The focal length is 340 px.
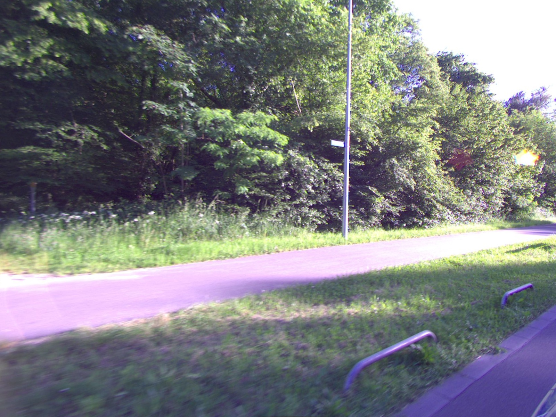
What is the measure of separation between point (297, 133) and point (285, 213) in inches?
149

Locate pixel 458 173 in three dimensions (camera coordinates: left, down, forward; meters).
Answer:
(-10.04, -1.86, 18.66)

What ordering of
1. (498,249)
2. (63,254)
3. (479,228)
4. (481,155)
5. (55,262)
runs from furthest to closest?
(481,155)
(479,228)
(498,249)
(63,254)
(55,262)

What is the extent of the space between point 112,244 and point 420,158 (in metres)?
11.8

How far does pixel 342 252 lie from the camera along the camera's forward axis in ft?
29.6

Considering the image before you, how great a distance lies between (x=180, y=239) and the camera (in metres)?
9.22

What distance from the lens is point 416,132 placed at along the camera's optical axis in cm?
1415

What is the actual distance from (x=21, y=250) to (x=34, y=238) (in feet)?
3.36

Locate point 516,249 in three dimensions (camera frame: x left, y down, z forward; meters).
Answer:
(-7.37, 1.23, 10.30)

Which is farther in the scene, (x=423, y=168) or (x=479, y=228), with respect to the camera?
(x=479, y=228)

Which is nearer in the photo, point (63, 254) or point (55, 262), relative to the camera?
point (55, 262)

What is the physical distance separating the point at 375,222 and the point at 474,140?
9.13m

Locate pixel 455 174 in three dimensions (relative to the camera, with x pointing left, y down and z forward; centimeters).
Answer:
(-969, -179, 1838)

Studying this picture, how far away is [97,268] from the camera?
269 inches

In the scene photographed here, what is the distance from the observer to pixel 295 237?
1037cm

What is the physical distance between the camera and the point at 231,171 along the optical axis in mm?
11401

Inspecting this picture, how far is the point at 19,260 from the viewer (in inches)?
288

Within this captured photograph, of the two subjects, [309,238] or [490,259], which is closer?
[490,259]

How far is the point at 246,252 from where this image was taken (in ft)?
28.2

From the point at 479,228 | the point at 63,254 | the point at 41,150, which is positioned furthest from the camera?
the point at 479,228

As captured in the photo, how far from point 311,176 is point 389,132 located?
496 centimetres

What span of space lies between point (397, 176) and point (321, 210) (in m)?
3.45

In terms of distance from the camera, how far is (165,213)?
34.3ft
